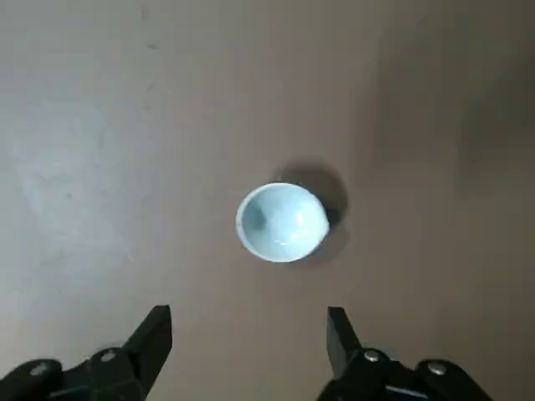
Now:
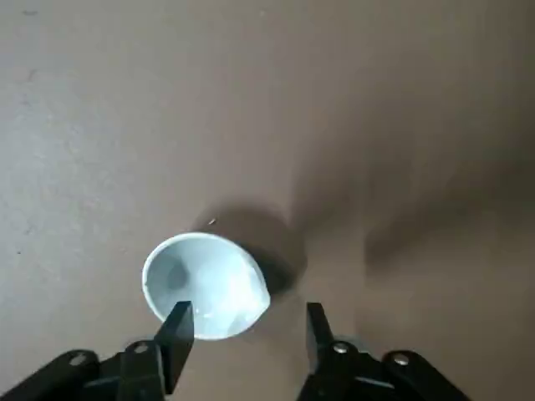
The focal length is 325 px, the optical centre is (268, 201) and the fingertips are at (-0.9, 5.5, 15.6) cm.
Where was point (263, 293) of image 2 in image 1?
[325, 224]
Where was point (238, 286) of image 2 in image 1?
[308, 219]
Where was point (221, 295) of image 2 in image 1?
[296, 227]
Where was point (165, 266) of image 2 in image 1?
[256, 208]
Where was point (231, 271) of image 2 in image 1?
[304, 209]
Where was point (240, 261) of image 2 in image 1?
[309, 200]
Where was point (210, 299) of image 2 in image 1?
[287, 231]
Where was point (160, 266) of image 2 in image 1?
[253, 208]
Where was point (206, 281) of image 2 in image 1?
[285, 217]
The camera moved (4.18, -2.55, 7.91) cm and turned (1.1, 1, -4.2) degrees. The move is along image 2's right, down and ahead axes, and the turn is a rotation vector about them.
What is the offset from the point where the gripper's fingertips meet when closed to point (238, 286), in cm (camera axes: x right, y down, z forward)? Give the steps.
Match in image 1: (308, 219)
Lens distortion: small
With the camera's turn undone = (308, 219) rotated by (-1.1, -1, 4.2) degrees = (301, 228)
Shift in x = 301 - 238 = 63 px
Pixels from centre = 301 - 268 = 33 px
Depth = (focal length * move right - pixels from centre * move ahead) / shift = (325 * 4.18 - 33 * 7.91) / 63 = (1358.5 - 261.03) / 63 = 1097.47 / 63 = 17.4 cm
Right of the camera = (x - centre x) * depth / focal length = (238 - 268) * 17.4 / 325 = -1.6 cm
Down from the camera = (y - centre y) * depth / focal length = (286 - 201) * 17.4 / 325 = 4.6 cm
From the fingertips = (right, down, depth) - fingertips = (-1.6, 4.6, 17.4) - (-0.9, 5.5, 15.6) = (-0.7, -0.9, 1.8) cm
Between the fingers? no
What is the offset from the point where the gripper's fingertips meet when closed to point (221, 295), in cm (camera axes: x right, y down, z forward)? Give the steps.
Match in image 1: (296, 227)
Lens distortion: small
With the camera's turn undone = (296, 227) rotated by (-1.1, -1, 4.2) degrees = (288, 235)
Shift in x = 288 - 221 = 67 px
Pixels from centre = 288 - 268 = 20 px
Depth = (focal length * move right - pixels from centre * move ahead) / shift = (325 * 4.18 - 20 * 7.91) / 67 = (1358.5 - 158.2) / 67 = 1200.3 / 67 = 17.9 cm
Right of the camera = (x - centre x) * depth / focal length = (221 - 268) * 17.9 / 325 = -2.6 cm
Down from the camera = (y - centre y) * depth / focal length = (295 - 201) * 17.9 / 325 = 5.2 cm
From the fingertips = (right, down, depth) - fingertips = (-2.6, 5.2, 17.9) - (-0.9, 5.5, 15.6) = (-1.7, -0.3, 2.3) cm
Between the fingers? no
